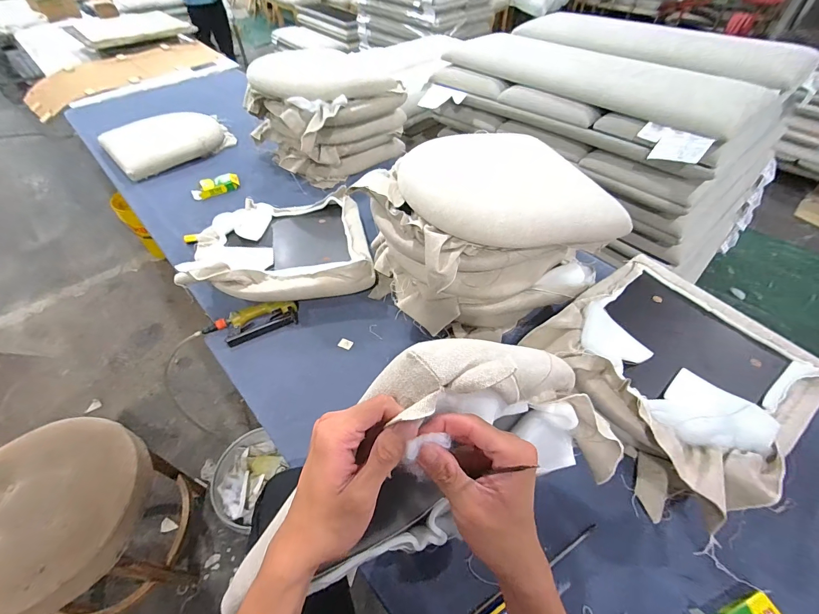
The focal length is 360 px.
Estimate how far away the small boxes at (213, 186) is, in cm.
142.6
